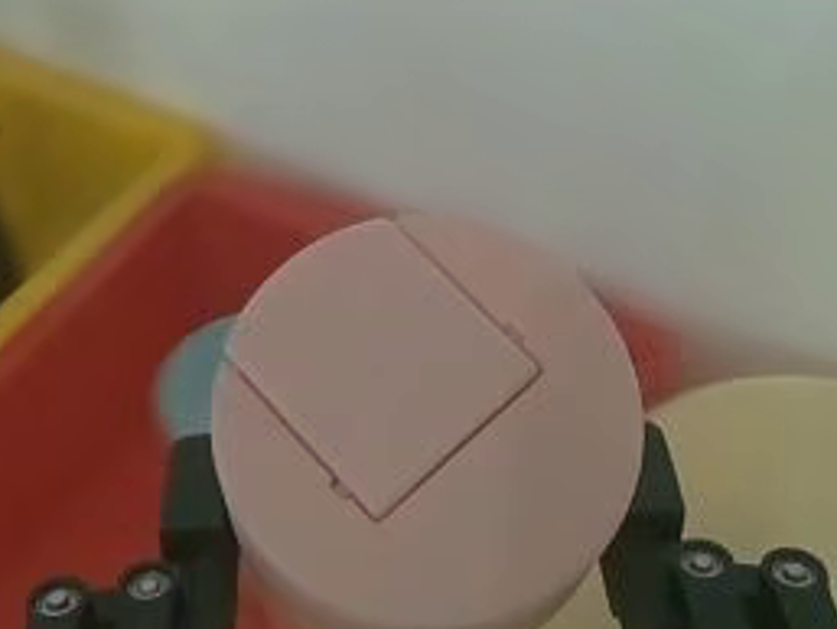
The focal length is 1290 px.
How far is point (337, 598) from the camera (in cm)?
14.5
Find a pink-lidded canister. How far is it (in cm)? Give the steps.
Location: (428, 402)
Opposite edges: (284, 269), (552, 614)
Span in the image = sqrt((552 - 284)^2 + (614 - 269)^2) = 437 px
Real span ≈ 5.2 cm
Distance = focal length * real span / span in the image = 1290 * 5.2 / 437 = 15.4 cm
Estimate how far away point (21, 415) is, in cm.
38.1
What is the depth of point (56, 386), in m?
0.391
